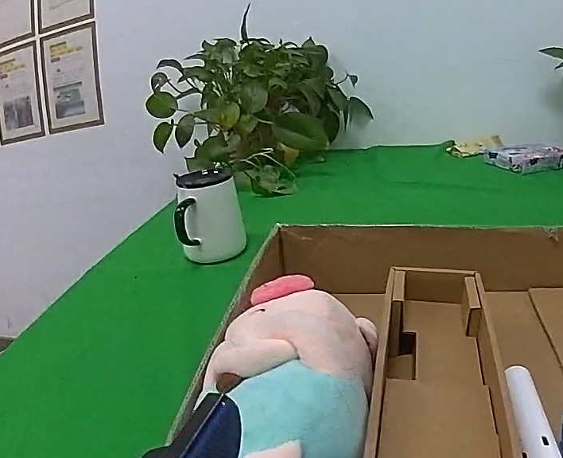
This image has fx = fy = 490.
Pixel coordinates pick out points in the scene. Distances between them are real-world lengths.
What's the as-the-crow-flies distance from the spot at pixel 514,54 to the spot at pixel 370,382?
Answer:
112.6 cm.
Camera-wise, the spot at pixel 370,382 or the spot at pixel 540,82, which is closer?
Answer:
The spot at pixel 370,382.
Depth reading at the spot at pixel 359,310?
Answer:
48.2 cm.
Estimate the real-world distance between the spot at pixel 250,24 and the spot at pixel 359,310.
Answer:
100.6 cm.
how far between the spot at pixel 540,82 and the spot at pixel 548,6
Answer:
21.2 cm.
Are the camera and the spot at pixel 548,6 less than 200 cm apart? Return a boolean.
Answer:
True
